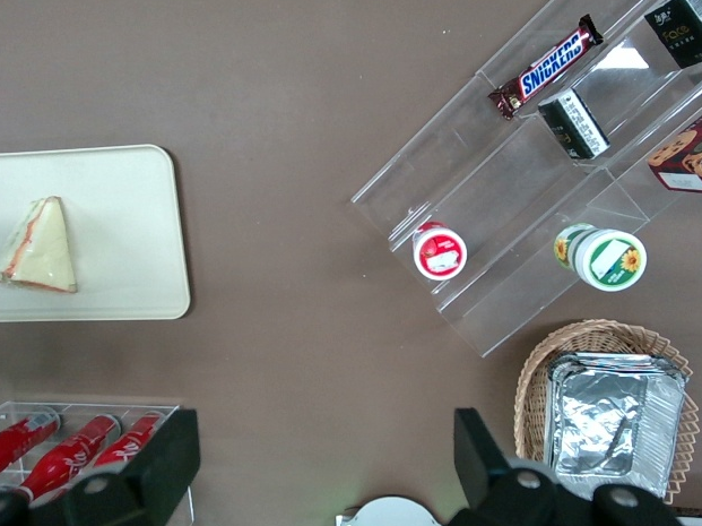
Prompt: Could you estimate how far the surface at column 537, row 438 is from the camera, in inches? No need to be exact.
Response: Estimated at 24 inches.

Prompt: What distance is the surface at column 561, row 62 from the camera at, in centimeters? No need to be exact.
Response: Roughly 47 centimeters.

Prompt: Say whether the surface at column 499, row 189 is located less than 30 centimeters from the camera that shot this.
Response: no

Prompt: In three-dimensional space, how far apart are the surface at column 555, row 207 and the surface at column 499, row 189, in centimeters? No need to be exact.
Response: Roughly 7 centimeters.

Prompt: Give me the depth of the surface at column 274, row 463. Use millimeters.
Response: About 696 millimeters.

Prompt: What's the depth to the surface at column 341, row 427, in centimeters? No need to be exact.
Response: 67 centimeters or so.

